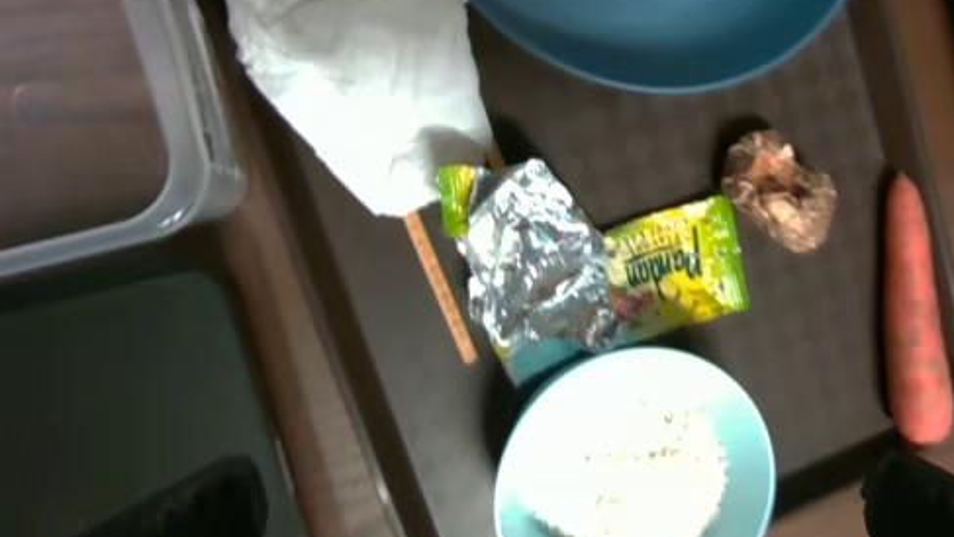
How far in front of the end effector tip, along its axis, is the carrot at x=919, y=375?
18.6 cm
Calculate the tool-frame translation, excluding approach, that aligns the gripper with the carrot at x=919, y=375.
17.4 cm to the right, 11.6 cm down
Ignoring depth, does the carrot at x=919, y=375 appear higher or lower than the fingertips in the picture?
higher
